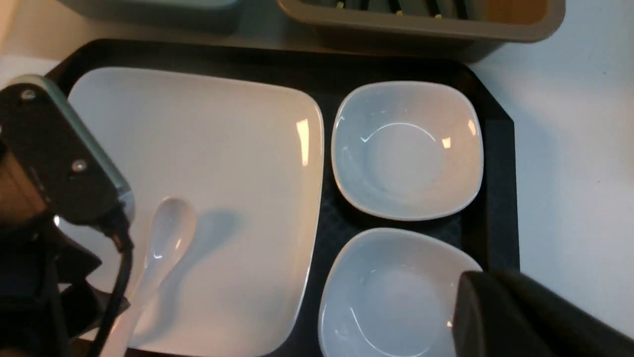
Q1. How far are the black tray seen at column 501, row 173 and the spot at column 592, row 258 from each other?
A1. Around 10.9 cm.

Q2. Give me the depth of the black tray seen at column 501, row 173.
A2. Around 37.4 cm.

Q3. Guess how far the spot at column 254, row 318 is from the lens.
A3. Around 36.9 cm.

Q4. I need to know: is the spot at column 191, row 35 over 30 cm from the camera?
A4. Yes.

